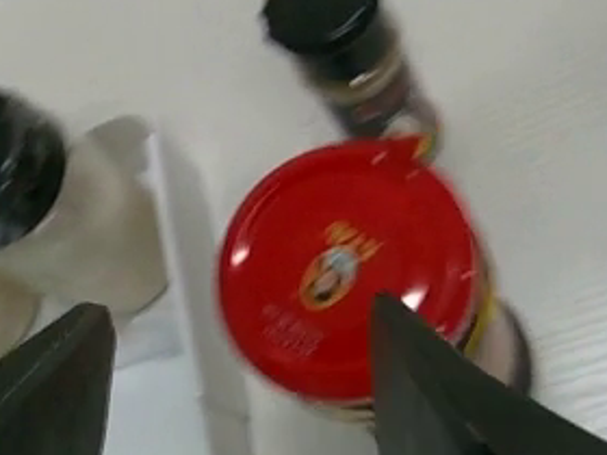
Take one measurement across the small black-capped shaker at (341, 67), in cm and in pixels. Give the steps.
True span ~ 3.3 cm
Edge pixels: (309, 81), (399, 43)
Span in the image = sqrt((399 - 309)**2 + (81 - 43)**2) = 98 px
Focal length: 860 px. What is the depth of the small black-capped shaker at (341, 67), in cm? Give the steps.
Distance from the camera = focal length * true span / span in the image = 860 * 3.3 / 98 = 29.0 cm
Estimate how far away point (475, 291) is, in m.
0.196
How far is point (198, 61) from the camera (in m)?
0.424
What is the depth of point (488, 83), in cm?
35.8
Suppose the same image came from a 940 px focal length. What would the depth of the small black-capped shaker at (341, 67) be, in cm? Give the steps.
Distance from the camera = focal length * true span / span in the image = 940 * 3.3 / 98 = 31.7 cm
